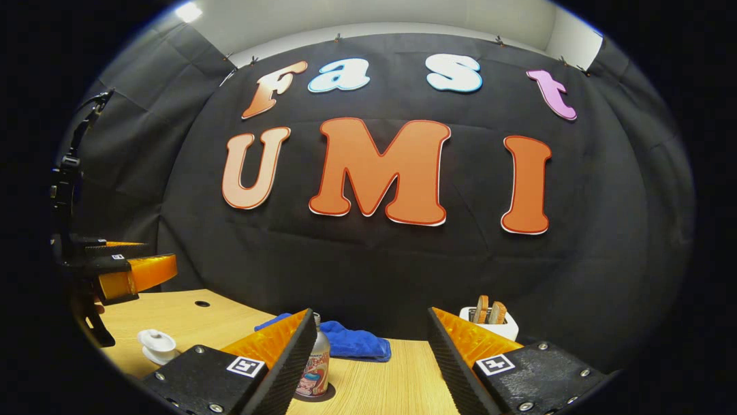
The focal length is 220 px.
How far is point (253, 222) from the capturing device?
0.626 meters

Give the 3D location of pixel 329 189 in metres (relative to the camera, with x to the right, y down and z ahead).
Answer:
(-0.107, -0.058, 0.593)

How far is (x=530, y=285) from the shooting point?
452mm

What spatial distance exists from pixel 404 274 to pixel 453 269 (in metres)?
0.132

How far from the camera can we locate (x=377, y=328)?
0.550 m

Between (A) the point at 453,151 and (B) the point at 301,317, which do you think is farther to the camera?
(A) the point at 453,151

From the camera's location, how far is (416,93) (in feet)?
2.014

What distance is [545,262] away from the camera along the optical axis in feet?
1.465

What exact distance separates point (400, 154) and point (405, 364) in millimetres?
623

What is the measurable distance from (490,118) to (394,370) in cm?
82.1

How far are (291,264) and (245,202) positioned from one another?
0.275 meters

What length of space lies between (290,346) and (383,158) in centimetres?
54.8

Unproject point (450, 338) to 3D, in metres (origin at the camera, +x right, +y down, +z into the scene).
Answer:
(0.047, 0.083, 0.097)

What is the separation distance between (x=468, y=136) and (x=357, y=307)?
634mm

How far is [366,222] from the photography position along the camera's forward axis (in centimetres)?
56.6

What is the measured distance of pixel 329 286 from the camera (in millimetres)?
571

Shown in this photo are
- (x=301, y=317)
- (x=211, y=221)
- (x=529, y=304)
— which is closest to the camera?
(x=301, y=317)

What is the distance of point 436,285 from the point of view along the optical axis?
52.3cm

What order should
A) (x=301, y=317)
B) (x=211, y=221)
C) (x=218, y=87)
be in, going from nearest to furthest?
(x=301, y=317) < (x=211, y=221) < (x=218, y=87)

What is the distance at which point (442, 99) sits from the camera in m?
0.591

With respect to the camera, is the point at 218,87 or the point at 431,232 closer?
the point at 431,232

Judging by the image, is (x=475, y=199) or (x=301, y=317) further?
(x=475, y=199)

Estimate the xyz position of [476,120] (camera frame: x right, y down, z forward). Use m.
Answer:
(0.322, -0.301, 0.552)
